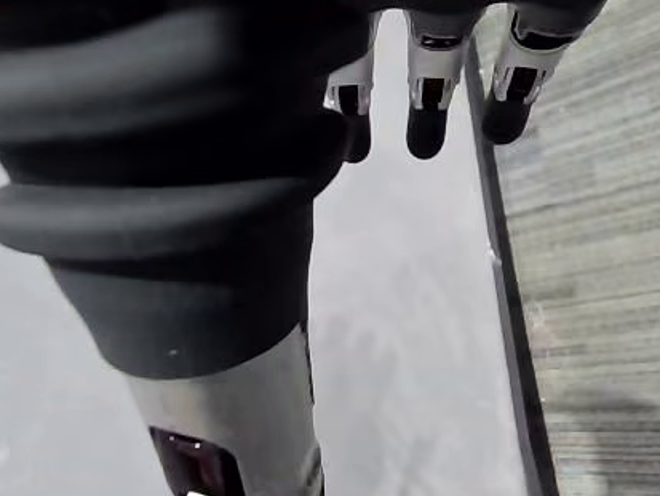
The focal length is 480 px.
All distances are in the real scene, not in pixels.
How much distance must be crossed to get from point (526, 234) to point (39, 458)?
62.5 centimetres

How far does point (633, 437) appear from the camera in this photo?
0.54m

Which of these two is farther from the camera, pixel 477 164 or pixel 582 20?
pixel 477 164

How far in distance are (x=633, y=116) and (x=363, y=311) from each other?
0.49 metres

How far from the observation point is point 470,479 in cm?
45.8

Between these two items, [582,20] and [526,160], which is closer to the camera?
[582,20]

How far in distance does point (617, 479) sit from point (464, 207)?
1.209 ft

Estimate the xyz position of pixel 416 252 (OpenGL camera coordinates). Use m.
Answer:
(0.089, -0.004, -0.488)

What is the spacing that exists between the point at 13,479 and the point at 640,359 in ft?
1.99

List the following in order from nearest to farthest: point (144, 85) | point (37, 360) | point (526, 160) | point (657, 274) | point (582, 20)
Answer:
point (144, 85), point (582, 20), point (37, 360), point (657, 274), point (526, 160)

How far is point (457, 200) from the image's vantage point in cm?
62.5

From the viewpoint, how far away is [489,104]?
0.532 ft

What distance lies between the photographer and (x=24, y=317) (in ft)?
0.66

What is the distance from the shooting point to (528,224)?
672 millimetres

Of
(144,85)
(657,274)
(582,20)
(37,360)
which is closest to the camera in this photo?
(144,85)

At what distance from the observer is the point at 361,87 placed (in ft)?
0.46

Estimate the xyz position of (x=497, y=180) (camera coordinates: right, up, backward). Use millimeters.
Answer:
(256, 104, -720)

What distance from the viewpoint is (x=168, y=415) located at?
61 mm

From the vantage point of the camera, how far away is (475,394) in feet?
1.69

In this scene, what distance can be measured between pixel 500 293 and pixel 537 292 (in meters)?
0.05

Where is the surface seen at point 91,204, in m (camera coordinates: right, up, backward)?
(-0.024, 0.004, -0.050)

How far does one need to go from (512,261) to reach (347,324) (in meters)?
0.40
